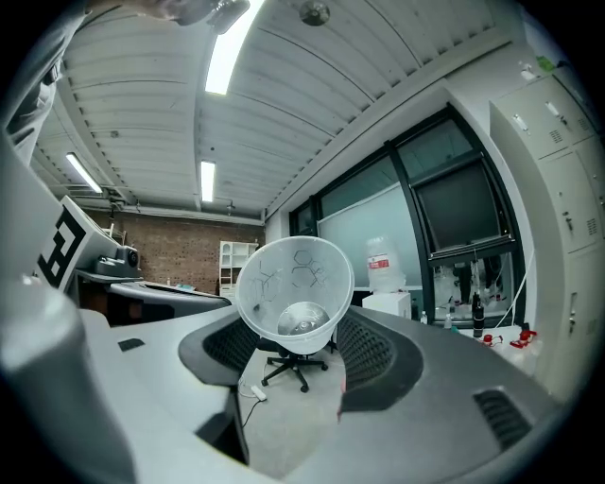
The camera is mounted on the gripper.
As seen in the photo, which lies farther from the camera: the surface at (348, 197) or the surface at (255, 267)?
the surface at (348, 197)
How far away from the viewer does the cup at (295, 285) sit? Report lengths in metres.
about 0.10 meters
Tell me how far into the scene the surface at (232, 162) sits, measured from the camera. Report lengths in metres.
about 2.12 meters
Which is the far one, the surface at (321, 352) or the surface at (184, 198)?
the surface at (184, 198)
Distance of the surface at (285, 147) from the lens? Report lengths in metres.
about 1.98 meters
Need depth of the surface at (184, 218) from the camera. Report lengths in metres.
about 3.18 meters
